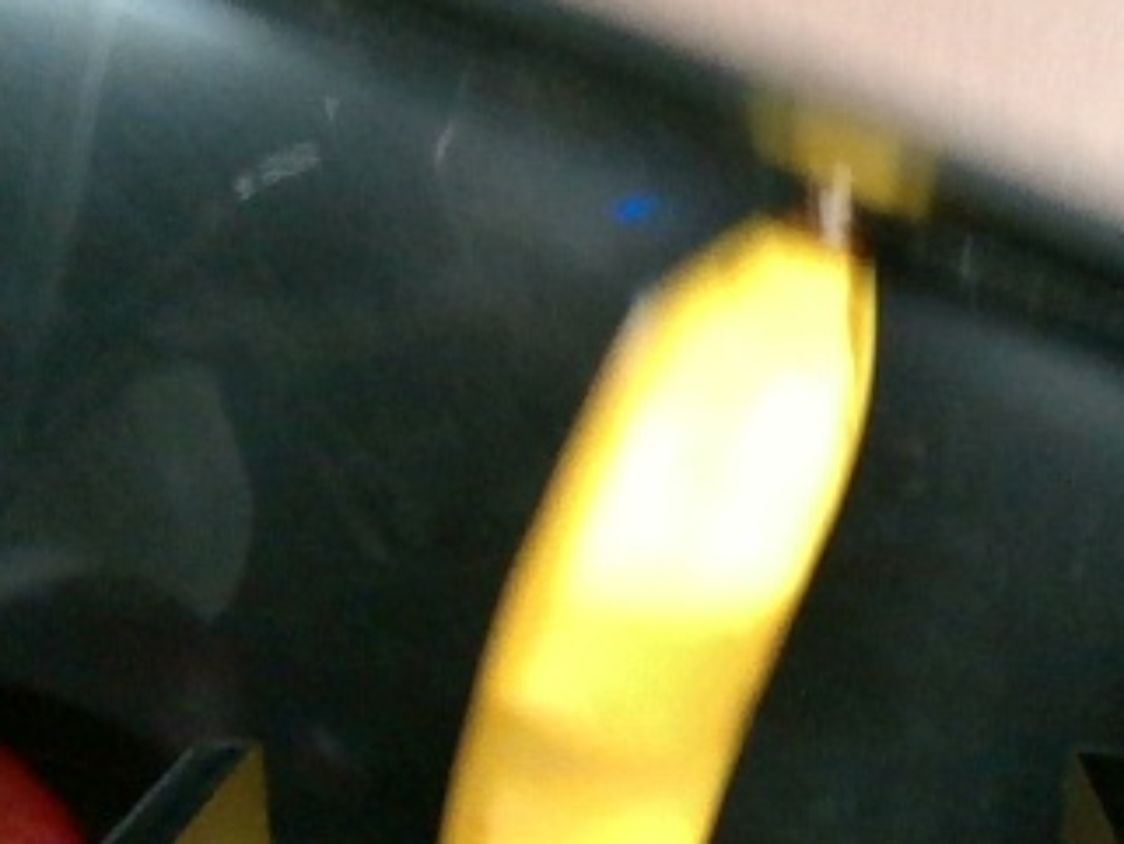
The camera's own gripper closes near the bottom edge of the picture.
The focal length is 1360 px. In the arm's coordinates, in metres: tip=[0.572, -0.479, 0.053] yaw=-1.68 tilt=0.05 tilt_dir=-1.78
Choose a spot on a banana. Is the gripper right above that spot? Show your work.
Banana: pixel (653, 649)
Where the gripper would land: (666, 760)
Error right in the picture ≈ -0.001 m
Error up in the picture ≈ 0.016 m
Picture right, in the arm's axes = (cos(yaw), sin(yaw)) = (cos(-1.68), sin(-1.68)) = (-0.109, -0.994)
Picture up, in the arm's axes = (-sin(yaw), cos(yaw)) = (0.994, -0.109)
Move = error right × picture right + error up × picture up = -0.001 × (-0.109, -0.994) + 0.016 × (0.994, -0.109) = (0.016, -0.001) m
New position = tip + move = (0.572, -0.479) + (0.016, -0.001) = (0.588, -0.480) m
Length of the move = √(0.016² + (-0.001)²) = 0.016 m
Lined up (within 0.02 m)? 0.016 < 0.02, so yes
